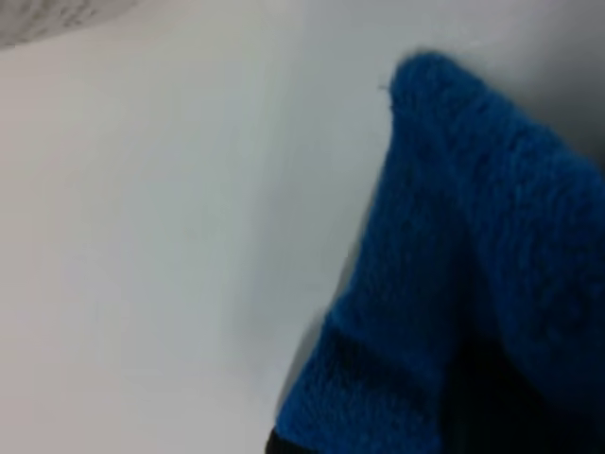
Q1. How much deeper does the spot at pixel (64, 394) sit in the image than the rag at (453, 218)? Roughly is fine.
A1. 50mm

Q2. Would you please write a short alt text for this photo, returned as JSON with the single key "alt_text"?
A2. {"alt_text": "Blurry close-up of a fuzzy blue cloth on a pale, smooth surface"}

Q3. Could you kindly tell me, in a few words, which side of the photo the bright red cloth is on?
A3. It's blue, on the right.

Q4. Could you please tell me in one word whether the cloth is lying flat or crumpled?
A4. Crumpled

